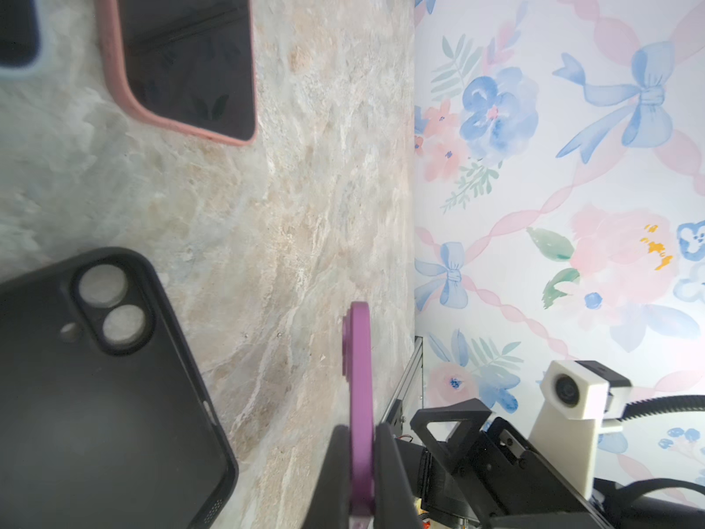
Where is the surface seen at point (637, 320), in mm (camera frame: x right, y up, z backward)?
(515, -95, -520)

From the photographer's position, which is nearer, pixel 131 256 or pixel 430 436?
pixel 131 256

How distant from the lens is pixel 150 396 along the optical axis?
5.47 inches

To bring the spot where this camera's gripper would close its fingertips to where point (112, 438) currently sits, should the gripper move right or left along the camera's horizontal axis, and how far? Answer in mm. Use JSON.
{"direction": "left", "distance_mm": 103}

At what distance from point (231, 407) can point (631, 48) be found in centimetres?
70.6

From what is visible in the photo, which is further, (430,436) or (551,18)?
(551,18)

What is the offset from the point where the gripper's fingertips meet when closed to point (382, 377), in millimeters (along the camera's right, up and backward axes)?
(46, -111, -361)

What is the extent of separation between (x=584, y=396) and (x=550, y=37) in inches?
22.40

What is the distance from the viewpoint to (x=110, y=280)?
0.405 ft

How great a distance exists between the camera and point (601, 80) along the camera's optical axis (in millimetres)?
483

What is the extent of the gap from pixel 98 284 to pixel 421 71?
2.117 ft

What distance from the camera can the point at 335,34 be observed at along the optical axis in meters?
0.280

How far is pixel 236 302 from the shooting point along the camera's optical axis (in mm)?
185

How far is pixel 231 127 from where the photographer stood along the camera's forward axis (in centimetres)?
16.4

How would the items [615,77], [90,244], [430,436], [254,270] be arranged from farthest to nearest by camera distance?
[615,77]
[430,436]
[254,270]
[90,244]

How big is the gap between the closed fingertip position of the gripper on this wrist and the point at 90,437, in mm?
110

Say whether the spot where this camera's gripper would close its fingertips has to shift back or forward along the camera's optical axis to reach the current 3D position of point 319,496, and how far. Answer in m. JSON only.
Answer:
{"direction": "back", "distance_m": 0.029}

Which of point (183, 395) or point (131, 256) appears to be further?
point (183, 395)

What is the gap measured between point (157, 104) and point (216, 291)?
0.089m

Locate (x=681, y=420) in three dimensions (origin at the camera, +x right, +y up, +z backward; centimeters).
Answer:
(60.8, -26.9, -52.5)

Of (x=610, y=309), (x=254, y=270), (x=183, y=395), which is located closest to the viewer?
(x=183, y=395)

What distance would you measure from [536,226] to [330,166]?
0.469 meters

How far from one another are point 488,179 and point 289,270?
502 mm

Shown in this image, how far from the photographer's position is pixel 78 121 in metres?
0.113

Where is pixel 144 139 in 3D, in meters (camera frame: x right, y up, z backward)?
(-0.092, 0.051, -0.133)

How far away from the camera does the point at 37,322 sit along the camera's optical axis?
103 millimetres

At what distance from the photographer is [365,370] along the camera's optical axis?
4.07 inches
